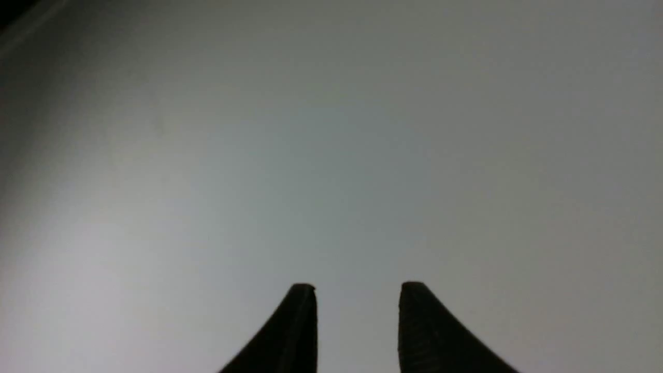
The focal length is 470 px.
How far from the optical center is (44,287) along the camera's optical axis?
0.469 metres

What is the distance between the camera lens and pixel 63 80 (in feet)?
1.693

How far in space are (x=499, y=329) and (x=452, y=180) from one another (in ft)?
0.413

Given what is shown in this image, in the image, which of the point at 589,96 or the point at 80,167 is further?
the point at 80,167

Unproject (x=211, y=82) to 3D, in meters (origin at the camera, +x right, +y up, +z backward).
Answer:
(-0.131, 0.114, -0.475)

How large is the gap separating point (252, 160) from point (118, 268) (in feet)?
0.549

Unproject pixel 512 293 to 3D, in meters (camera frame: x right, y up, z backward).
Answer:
(0.136, -0.079, -0.375)

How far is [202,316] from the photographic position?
1.405 feet

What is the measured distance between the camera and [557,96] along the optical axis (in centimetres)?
39.6

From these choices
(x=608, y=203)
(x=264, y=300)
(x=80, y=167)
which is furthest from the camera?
(x=80, y=167)

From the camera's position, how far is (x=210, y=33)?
487 mm

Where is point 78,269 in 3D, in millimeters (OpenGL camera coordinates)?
(-258, -73, -464)

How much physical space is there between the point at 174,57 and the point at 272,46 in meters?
0.108

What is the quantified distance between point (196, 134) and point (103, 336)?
0.692 ft

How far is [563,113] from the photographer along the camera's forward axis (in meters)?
0.392

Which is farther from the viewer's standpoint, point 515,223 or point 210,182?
point 210,182

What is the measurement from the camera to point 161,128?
0.476 m

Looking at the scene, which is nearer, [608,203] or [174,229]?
[608,203]

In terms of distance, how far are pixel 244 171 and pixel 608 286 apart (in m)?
0.323

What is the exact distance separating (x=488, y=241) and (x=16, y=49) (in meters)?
0.557

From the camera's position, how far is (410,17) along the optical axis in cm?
43.9

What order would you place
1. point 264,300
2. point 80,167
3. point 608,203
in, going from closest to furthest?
point 608,203, point 264,300, point 80,167

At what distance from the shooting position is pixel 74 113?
503 millimetres
